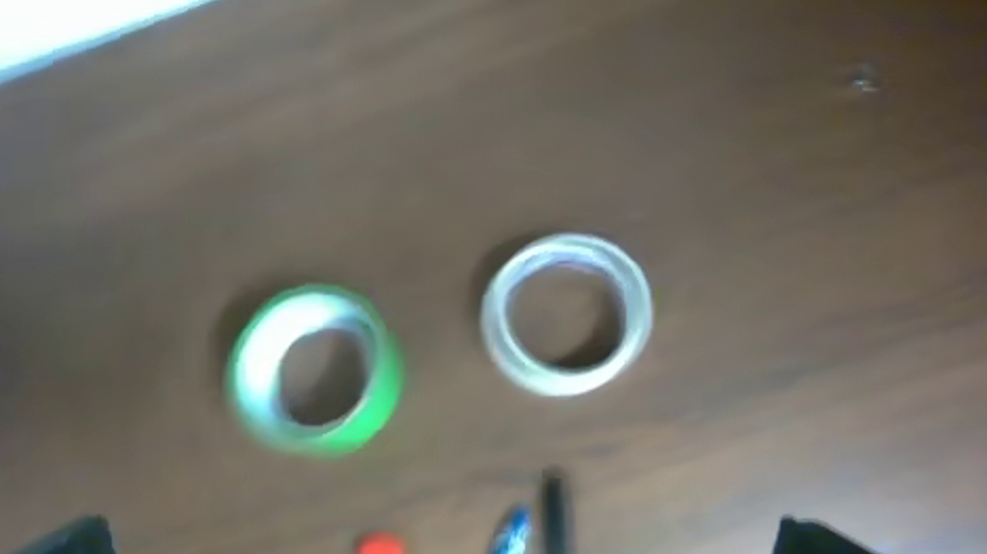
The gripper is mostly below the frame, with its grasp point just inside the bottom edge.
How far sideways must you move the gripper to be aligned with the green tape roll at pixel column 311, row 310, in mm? 86 left
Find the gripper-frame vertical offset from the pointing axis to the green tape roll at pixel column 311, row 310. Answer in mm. 104 down
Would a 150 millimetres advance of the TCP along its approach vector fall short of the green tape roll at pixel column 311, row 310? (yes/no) Yes
